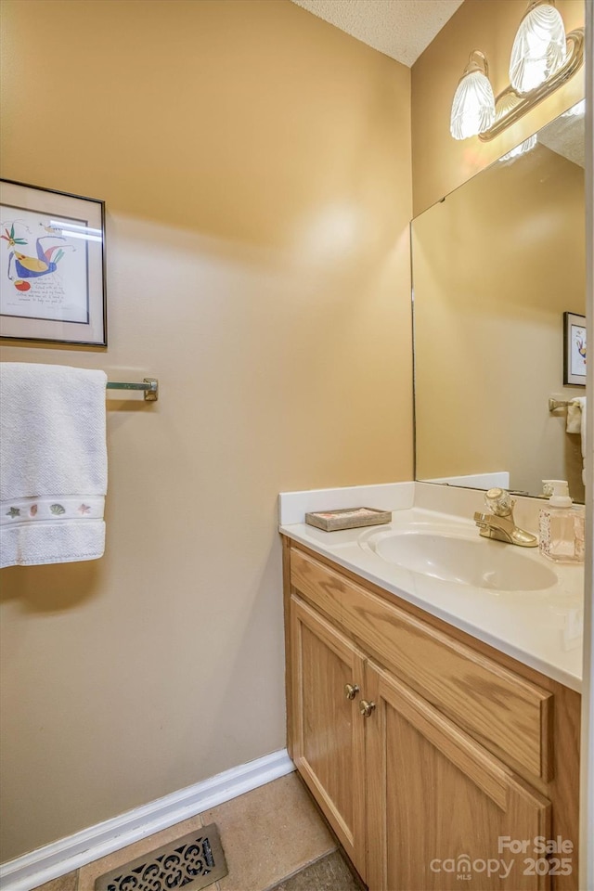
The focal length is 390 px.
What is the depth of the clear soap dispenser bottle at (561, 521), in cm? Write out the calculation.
Edges: (561, 480), (561, 562)
Real size ≈ 18.9 cm
Size in the image = 562 - 480 = 82 px
Depth = focal length · real size / size in the image = 390 · 18.9 / 82 = 89.9 cm
